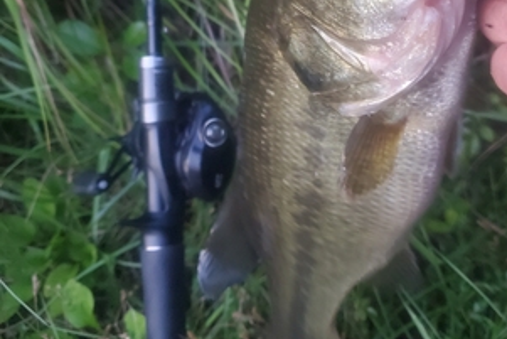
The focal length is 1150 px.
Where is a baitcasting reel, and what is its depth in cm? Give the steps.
Pixel: (189, 152)
Edge pixels: (74, 181), (233, 135)
Size in the image = sqrt((233 - 74)**2 + (181 - 135)**2) = 166 px
True size ~ 8.8 cm
Distance = focal length * true size / size in the image = 1150 * 8.8 / 166 = 61.0 cm
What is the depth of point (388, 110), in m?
0.582
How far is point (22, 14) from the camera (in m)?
0.748
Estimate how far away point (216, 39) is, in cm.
78.3
